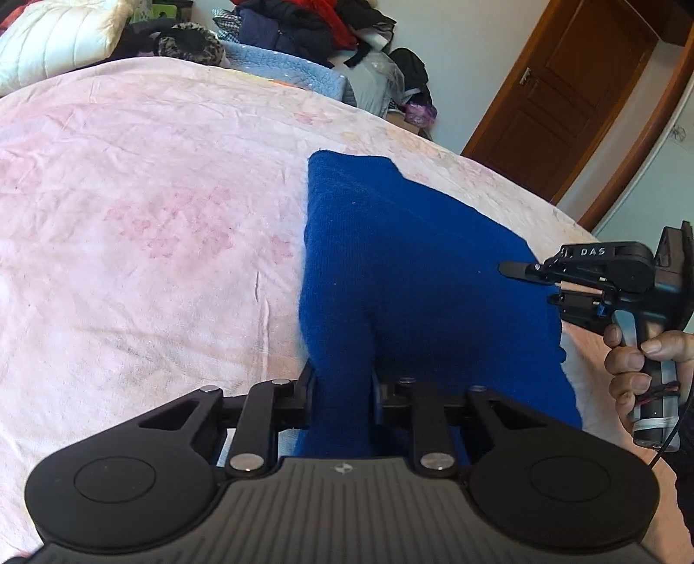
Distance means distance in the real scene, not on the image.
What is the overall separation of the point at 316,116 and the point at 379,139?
0.292 ft

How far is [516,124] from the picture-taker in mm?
1796

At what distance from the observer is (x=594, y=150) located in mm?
1709

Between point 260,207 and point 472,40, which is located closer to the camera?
point 260,207

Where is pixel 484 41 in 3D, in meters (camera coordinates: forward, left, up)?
(1.478, -0.901, 1.569)

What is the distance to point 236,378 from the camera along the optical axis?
0.14 m

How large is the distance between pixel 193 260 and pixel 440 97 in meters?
2.18

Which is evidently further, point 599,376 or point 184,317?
point 599,376

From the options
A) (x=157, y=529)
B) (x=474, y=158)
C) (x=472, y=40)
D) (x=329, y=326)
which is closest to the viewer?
(x=157, y=529)

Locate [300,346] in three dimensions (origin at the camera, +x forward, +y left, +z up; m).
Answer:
(0.166, 0.022, -0.031)

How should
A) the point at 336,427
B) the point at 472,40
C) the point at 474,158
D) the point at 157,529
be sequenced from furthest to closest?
1. the point at 474,158
2. the point at 472,40
3. the point at 336,427
4. the point at 157,529

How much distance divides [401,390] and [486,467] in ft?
0.15

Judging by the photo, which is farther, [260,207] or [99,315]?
[260,207]

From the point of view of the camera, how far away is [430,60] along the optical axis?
5.404ft

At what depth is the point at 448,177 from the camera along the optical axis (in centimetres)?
40.5

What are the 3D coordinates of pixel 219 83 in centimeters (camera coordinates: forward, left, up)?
(36.8, 17.5, 28.7)

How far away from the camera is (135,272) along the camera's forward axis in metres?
0.15

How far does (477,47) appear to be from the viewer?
1518mm

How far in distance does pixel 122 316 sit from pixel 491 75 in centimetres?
233.1

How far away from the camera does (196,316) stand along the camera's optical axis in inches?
6.08

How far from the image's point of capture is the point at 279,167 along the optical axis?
27.0cm

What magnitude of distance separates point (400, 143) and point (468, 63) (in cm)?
186.4

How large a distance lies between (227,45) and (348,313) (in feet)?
2.63
